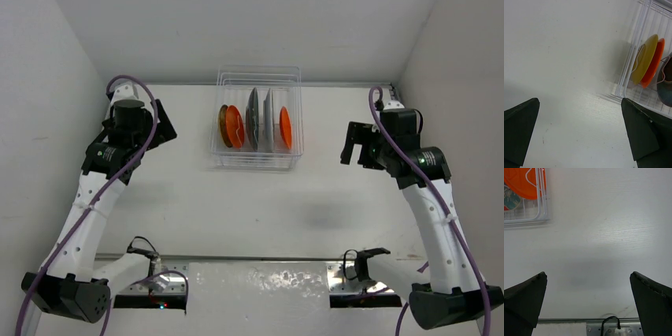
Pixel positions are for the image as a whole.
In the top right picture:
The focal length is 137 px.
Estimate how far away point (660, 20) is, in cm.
50.7
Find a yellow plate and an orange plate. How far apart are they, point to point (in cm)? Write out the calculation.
Yellow plate: pixel (645, 57), depth ≈ 33.3 cm
Orange plate: pixel (654, 65), depth ≈ 32.6 cm
Offset in the image plane ≈ 2.6 cm
Depth offset = 33.3 − 32.6 = 0.7 cm
Total distance = √(offset in the image plane² + depth offset²) = √(2.6² + 0.7²) = 2.7 cm
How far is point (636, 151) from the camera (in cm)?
10.8
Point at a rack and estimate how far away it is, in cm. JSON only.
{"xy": [631, 52], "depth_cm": 46.4}
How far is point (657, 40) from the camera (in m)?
0.324
